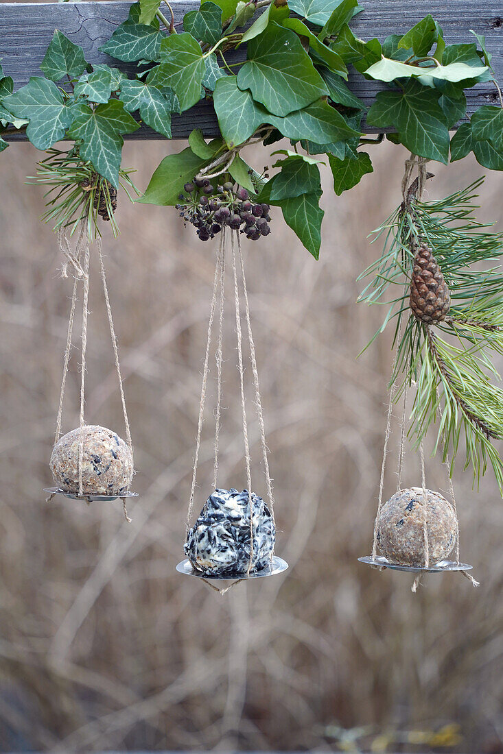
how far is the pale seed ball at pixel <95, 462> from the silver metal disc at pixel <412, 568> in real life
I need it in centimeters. 25.3 cm.
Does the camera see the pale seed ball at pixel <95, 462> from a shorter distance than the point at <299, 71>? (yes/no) No.
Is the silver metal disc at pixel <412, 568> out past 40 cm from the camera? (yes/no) Yes.
